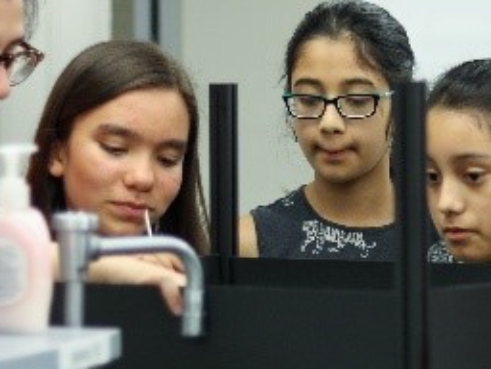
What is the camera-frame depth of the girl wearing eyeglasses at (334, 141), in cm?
409.7
